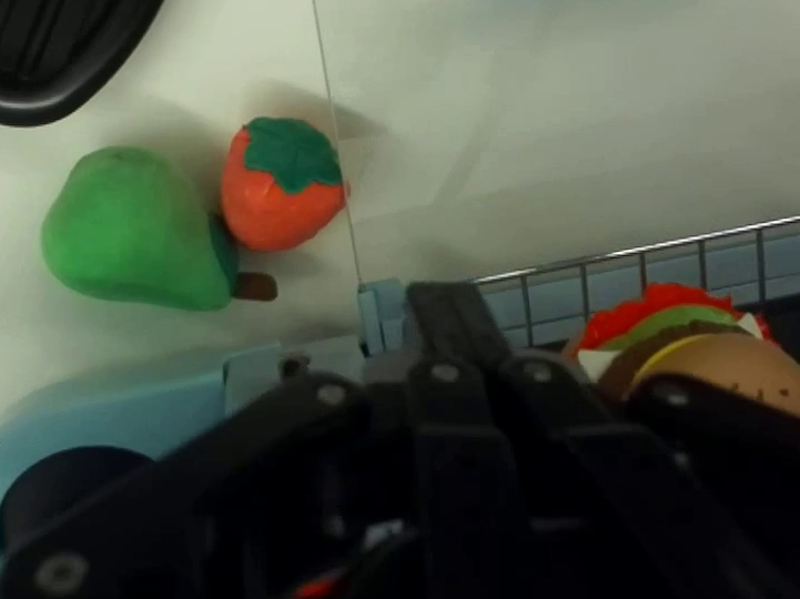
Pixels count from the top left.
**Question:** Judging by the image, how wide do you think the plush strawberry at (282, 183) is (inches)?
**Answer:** Looks like 1.9 inches.

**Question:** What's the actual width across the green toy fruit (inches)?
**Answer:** 2.8 inches, roughly.

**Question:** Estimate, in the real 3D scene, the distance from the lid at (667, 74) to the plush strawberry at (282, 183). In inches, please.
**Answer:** It comes to 7.1 inches.

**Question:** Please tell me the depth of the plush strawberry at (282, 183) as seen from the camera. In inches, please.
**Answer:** Roughly 12.2 inches from the viewpoint.

